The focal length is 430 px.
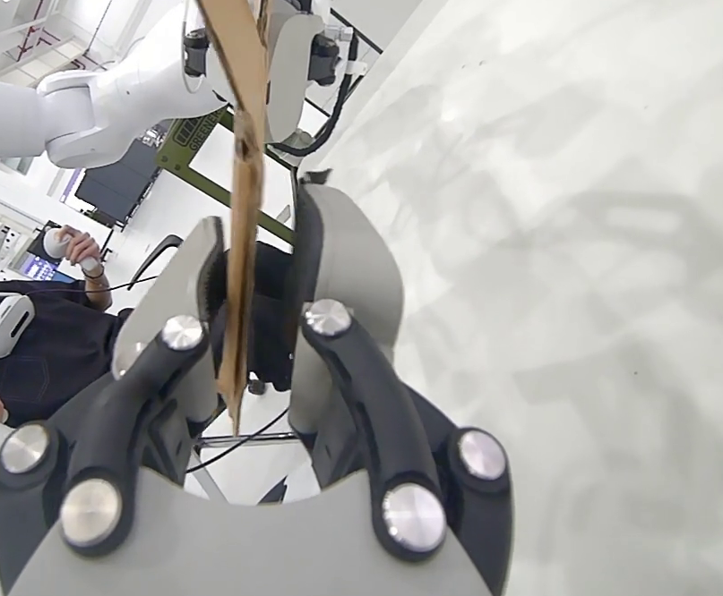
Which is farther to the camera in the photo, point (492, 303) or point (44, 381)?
point (44, 381)

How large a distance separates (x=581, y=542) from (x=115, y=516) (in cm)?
21.3

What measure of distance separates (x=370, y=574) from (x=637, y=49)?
32.9 cm

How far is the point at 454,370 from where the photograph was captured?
299mm

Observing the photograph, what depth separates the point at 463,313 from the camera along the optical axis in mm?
310

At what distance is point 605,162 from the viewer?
0.27m

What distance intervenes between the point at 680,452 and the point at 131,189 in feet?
16.87

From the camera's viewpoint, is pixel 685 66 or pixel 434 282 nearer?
pixel 685 66

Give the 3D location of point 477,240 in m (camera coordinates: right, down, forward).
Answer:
(0.077, -0.040, 0.322)

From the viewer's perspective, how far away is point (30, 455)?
0.06 metres

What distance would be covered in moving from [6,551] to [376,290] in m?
0.08

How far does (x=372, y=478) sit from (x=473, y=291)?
9.84 inches

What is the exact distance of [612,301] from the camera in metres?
0.24

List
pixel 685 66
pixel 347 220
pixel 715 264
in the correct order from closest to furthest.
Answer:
pixel 347 220
pixel 715 264
pixel 685 66

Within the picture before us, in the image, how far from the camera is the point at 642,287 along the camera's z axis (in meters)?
0.23

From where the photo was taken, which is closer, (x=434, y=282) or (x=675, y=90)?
(x=675, y=90)

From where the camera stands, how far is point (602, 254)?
0.25 m

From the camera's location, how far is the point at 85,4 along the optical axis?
15.663 feet

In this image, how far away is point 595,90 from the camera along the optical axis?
0.29 m

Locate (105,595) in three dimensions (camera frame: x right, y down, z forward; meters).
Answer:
(-0.031, 0.037, 0.052)

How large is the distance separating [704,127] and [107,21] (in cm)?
704.8

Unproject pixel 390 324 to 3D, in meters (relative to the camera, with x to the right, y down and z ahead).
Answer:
(0.005, 0.006, 0.105)

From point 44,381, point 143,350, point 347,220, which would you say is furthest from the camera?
point 44,381
